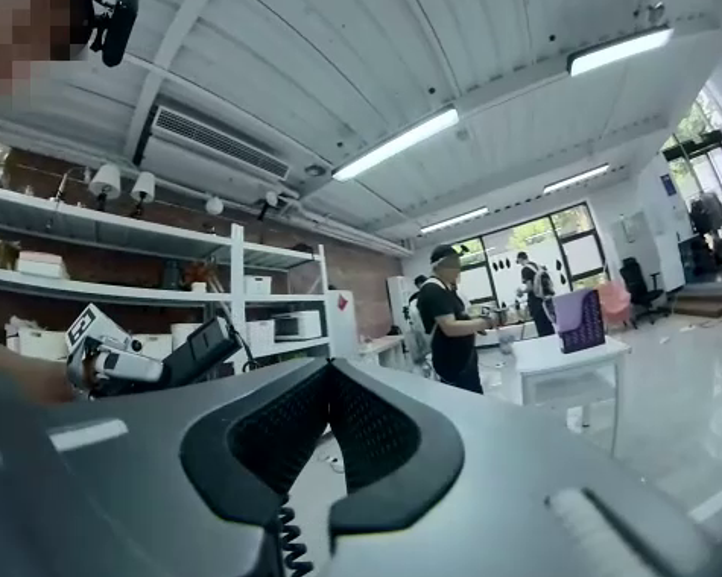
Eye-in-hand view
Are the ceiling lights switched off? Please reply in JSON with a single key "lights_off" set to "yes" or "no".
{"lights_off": "no"}
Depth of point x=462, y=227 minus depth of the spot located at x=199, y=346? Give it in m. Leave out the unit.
4.78
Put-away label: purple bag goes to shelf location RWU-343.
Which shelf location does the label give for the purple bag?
RWU-343
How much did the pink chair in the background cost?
I can't tell the pink chair's price from a photo.
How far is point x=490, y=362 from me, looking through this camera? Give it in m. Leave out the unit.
4.21
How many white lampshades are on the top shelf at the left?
There are two white lampshades on the top shelf.
